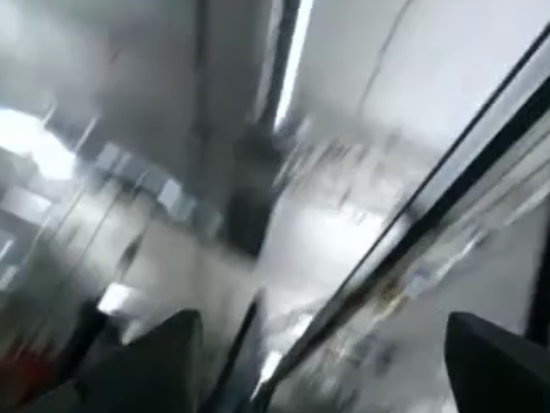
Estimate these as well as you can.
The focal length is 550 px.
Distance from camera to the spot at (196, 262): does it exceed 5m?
No

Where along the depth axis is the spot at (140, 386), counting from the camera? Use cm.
7.2cm

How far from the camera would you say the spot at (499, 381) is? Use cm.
8.3cm

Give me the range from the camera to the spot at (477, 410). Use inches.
3.5in

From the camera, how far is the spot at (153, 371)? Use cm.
7.7cm

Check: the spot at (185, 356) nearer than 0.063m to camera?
No

